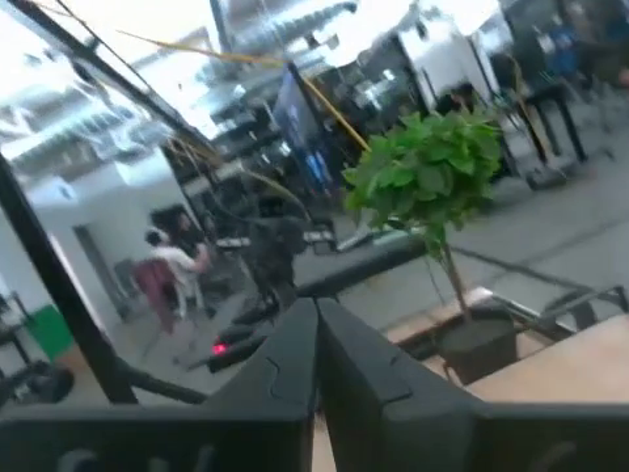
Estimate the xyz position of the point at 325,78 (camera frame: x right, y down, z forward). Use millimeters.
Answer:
(111, -1706, 4625)

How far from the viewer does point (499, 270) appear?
2.95m

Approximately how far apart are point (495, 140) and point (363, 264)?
23.71 inches

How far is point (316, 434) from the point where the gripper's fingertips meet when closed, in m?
0.69

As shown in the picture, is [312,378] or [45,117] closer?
[312,378]

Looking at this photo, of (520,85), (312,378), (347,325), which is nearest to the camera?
(312,378)

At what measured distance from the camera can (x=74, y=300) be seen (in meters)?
0.72

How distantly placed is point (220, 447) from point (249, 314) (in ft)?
4.11

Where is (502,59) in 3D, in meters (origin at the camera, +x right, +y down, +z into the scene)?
(1.764, -1.663, 4.152)

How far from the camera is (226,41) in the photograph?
4.46m

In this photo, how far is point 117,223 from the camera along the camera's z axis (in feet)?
14.92

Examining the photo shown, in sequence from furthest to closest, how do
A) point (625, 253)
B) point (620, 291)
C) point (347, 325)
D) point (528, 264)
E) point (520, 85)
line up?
1. point (520, 85)
2. point (528, 264)
3. point (625, 253)
4. point (620, 291)
5. point (347, 325)

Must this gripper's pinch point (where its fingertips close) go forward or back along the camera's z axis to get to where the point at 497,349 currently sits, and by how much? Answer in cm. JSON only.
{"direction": "forward", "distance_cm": 49.6}

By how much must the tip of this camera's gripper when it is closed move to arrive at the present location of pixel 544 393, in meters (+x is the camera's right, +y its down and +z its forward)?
(0.208, 0.126, 0.294)

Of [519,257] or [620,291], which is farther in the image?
[519,257]

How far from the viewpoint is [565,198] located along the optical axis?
368.2 cm

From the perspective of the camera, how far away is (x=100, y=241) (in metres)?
4.53

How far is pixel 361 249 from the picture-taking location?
1199 mm

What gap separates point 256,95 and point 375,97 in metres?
1.29

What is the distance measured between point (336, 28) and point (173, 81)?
1830mm

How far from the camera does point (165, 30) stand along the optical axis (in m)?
3.92

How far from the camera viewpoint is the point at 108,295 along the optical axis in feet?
15.06

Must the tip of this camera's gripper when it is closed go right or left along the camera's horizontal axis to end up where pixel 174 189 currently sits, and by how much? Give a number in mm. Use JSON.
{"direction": "left", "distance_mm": 1554}

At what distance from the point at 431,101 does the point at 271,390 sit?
468.8 centimetres

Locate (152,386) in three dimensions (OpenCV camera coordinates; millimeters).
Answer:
(-301, 279, 764)

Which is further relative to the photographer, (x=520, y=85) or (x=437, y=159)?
(x=520, y=85)

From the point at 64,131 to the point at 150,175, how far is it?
977mm
